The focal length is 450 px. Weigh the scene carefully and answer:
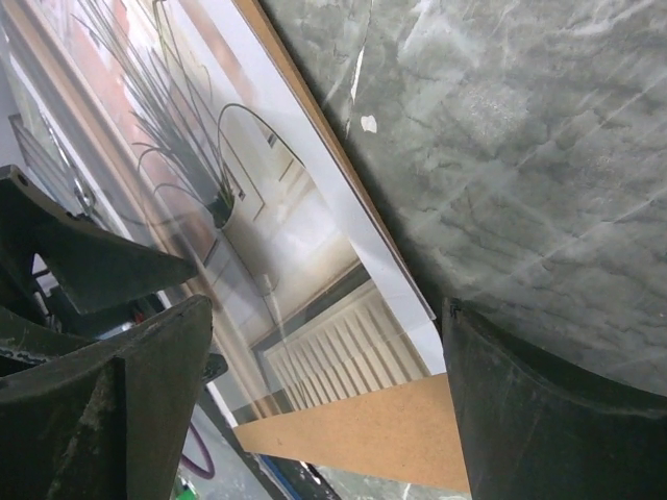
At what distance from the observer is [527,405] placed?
0.254 ft

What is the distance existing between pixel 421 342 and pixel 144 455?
0.094m

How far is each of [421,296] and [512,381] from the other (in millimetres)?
68

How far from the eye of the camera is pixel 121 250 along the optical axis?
28.0cm

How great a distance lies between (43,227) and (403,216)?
215mm

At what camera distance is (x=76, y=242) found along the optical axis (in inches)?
10.53

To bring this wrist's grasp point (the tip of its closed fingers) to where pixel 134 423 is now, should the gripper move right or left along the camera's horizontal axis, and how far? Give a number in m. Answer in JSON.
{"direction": "left", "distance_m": 0.038}

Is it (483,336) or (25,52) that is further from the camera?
(25,52)

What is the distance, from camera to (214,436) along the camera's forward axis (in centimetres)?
48.2

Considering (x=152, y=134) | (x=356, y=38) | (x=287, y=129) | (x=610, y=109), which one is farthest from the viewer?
(x=152, y=134)

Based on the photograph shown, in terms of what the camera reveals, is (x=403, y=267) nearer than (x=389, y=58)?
No

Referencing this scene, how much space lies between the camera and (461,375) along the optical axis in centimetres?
12.1

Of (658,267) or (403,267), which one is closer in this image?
(658,267)

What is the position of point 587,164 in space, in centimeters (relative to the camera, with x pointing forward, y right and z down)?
(10.3, 5.9, -2.0)

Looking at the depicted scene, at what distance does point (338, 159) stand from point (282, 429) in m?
0.213

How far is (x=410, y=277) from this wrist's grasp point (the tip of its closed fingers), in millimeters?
30

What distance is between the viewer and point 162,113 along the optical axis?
0.245 meters

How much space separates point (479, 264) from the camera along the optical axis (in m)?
0.137

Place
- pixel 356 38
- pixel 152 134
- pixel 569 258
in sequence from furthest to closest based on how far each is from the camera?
pixel 152 134 > pixel 356 38 > pixel 569 258

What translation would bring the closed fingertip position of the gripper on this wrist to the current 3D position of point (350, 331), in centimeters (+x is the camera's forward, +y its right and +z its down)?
(3.9, 1.0, 1.6)

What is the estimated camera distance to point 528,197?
11.7cm

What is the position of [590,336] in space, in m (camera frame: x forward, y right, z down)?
(0.120, 0.069, 0.023)

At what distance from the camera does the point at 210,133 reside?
0.700ft

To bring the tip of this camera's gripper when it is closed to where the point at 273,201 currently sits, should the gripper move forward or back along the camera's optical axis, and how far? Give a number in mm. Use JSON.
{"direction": "forward", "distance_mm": 46}

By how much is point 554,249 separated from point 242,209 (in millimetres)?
146

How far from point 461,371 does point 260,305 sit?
0.482 feet

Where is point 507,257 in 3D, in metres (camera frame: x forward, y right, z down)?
(0.129, 0.050, 0.002)
